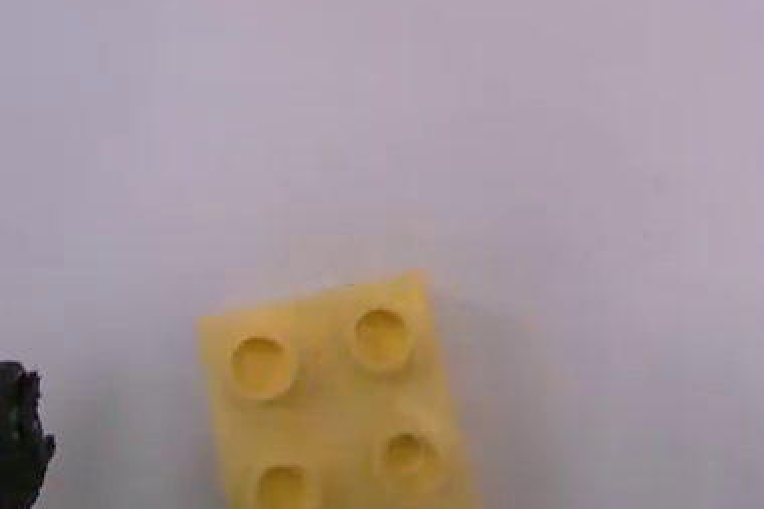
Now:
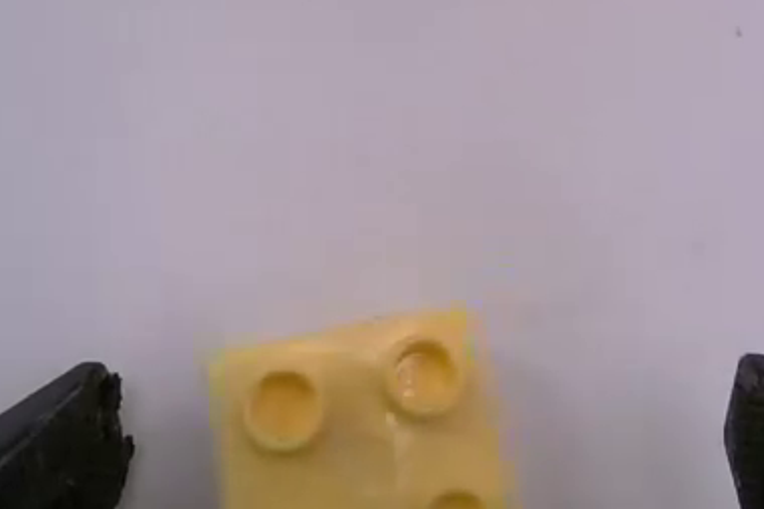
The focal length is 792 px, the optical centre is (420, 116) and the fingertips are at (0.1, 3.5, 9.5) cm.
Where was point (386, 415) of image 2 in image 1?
[349, 372]
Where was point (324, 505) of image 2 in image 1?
[296, 446]
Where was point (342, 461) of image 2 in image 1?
[310, 411]
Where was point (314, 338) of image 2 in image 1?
[287, 308]
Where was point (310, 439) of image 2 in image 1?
[283, 393]
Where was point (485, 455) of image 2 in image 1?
[433, 403]
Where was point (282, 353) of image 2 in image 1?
[259, 321]
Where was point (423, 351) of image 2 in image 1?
[381, 317]
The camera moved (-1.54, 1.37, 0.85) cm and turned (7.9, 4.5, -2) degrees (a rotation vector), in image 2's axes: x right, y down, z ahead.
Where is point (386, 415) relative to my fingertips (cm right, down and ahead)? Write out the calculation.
In image 1: (349, 372)
Lens distortion: small
With the camera's turn undone = (349, 372) rotated by (-7.9, -4.5, 2) degrees = (268, 499)
Parallax in x = 268 - 386 = -118 px
Pixels from centre = 268 - 420 = -152 px
Depth = (focal length * move right - pixels from centre * move ahead) / parallax = (792 * (-1.54) - (-152) * 0.85) / (-118) = (-1219.68 - (-129.2)) / (-118) = -1090.48 / (-118) = 9.2 cm
Right of the camera = (x - centre x) * depth / focal length = (386 - 420) * 9.2 / 792 = -0.4 cm
Down from the camera = (y - centre y) * depth / focal length = (415 - 116) * 9.2 / 792 = 3.5 cm
Offset = (right, down, depth) - fingertips = (-0.4, 3.5, 9.2) - (0.1, 3.5, 9.5) = (-0.5, 0.0, -0.3) cm
Between the fingers? yes
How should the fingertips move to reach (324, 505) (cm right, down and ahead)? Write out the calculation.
In image 1: (296, 446)
Lens distortion: small
With the camera's turn undone = (296, 446) rotated by (-7.9, -4.5, 2) degrees = (205, 584)
Parallax in x = 205 - 324 = -119 px
Pixels from centre = 205 - 420 = -215 px
Depth = (focal length * move right - pixels from centre * move ahead) / parallax = (792 * (-1.54) - (-215) * 0.85) / (-119) = (-1219.68 - (-182.75)) / (-119) = -1036.93 / (-119) = 8.7 cm
Right of the camera = (x - centre x) * depth / focal length = (324 - 420) * 8.7 / 792 = -1.1 cm
Down from the camera = (y - centre y) * depth / focal length = (505 - 116) * 8.7 / 792 = 4.3 cm
Offset = (right, down, depth) - fingertips = (-1.1, 4.3, 8.7) - (0.1, 3.5, 9.5) = (-1.2, 0.8, -0.8) cm
Between the fingers? yes
